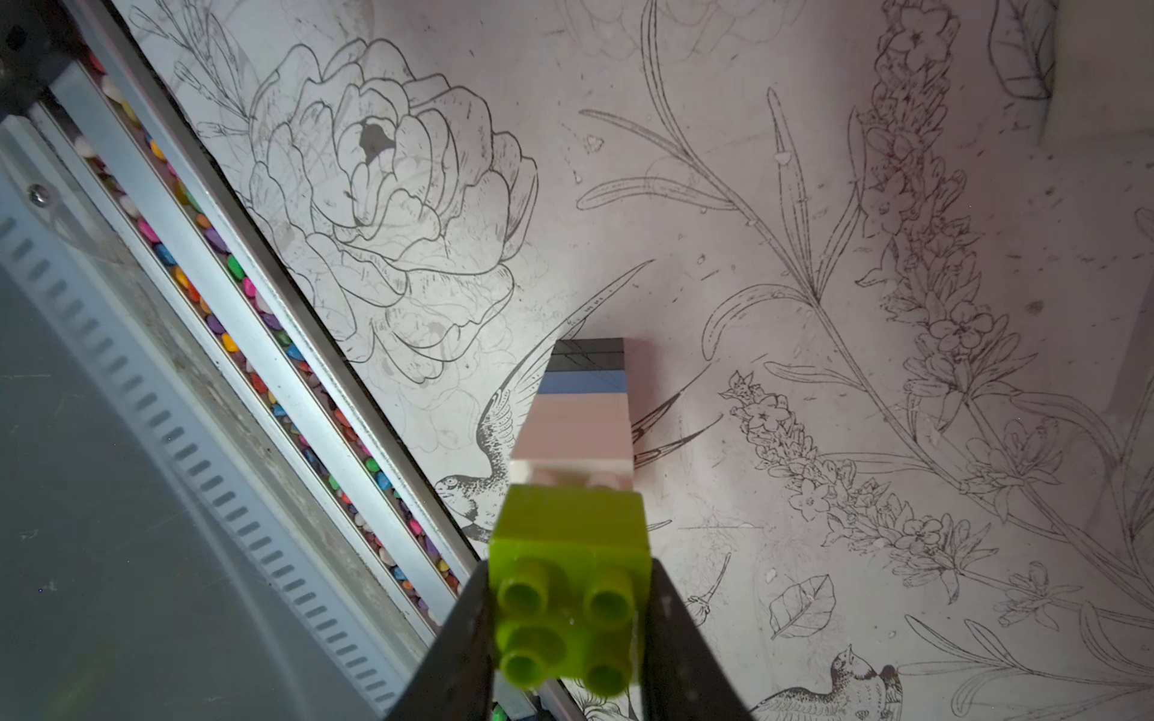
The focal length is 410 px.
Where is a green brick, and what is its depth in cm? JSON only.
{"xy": [571, 562], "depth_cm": 7.4}
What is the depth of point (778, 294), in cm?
17.6
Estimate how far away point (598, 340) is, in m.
0.188
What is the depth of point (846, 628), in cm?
22.5
